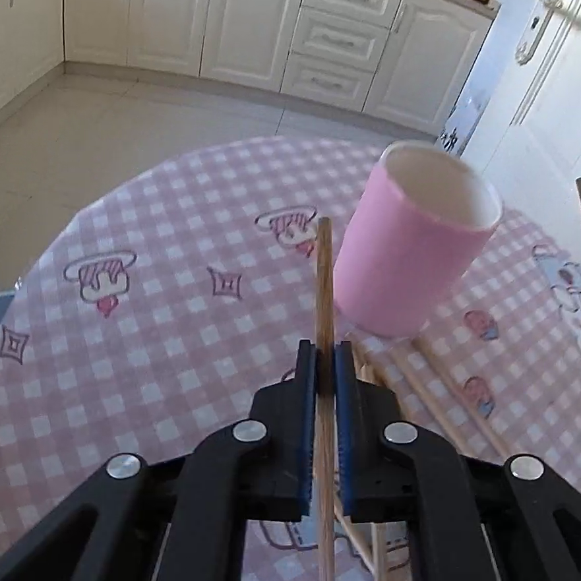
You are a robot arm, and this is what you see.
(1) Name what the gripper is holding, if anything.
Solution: A thin wooden stick
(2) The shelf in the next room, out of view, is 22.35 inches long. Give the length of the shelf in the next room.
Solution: 22.35 inches
(3) How much length does the pink cylindrical holder seen at (411, 258) have, in m? Answer in a sentence.
Solution: At full length, the pink cylindrical holder seen at (411, 258) measures close to 0.133 metres.
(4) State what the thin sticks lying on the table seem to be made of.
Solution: Wood
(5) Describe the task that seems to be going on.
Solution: The gripper seems to be picking up thin sticks from the table, perhaps to put them in the pink cup.
(6) how wide would u say the pink cylindrical holder seen at (411, 258) is
Measure in m. Answer in a sentence.
Solution: The physical width of the pink cylindrical holder seen at (411, 258) comes out to 0.075 metres.
